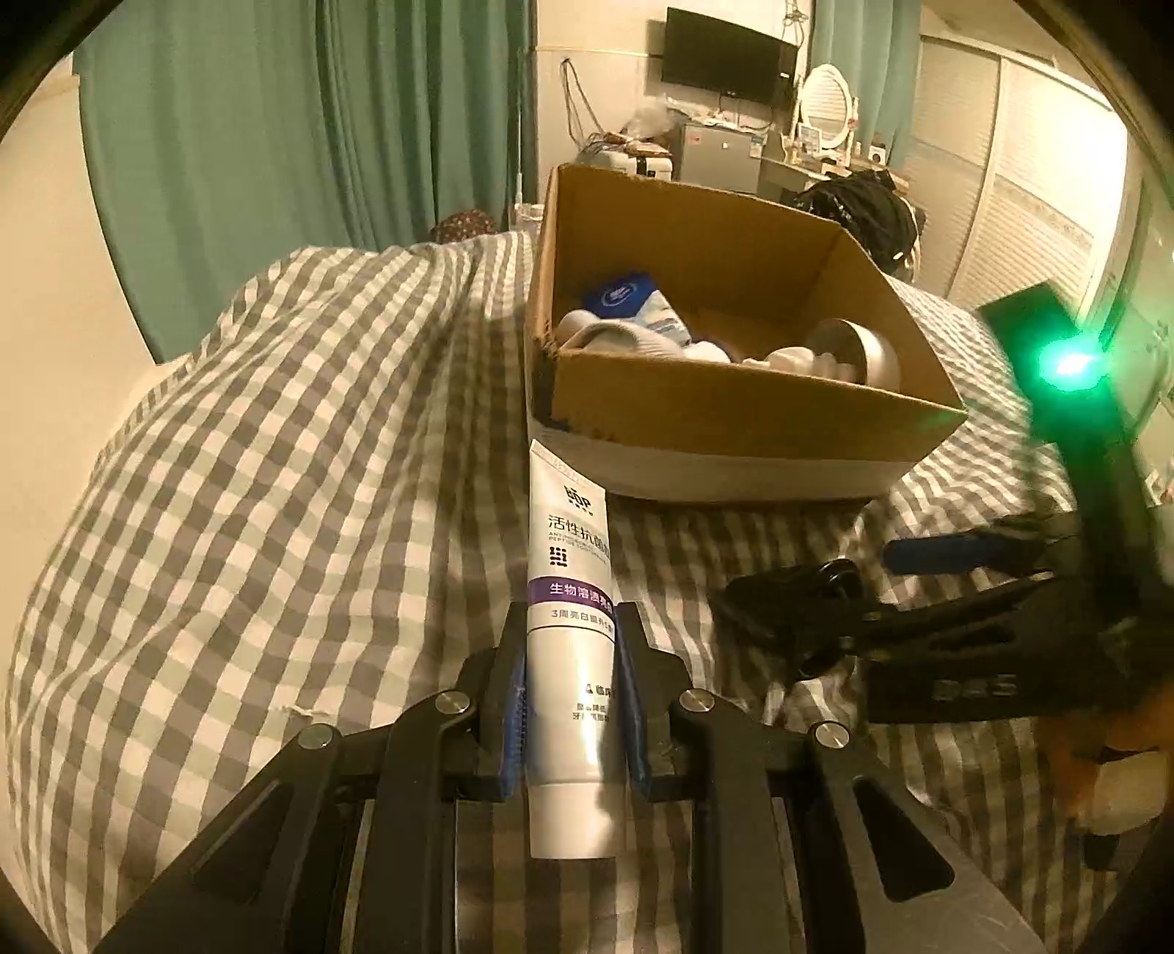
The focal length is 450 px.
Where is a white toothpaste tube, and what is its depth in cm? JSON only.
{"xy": [572, 723], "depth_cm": 8.9}
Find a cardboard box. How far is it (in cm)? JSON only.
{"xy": [752, 273], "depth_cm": 29.5}
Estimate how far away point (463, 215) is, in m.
1.740
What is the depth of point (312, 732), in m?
0.065
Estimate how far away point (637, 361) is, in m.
0.135
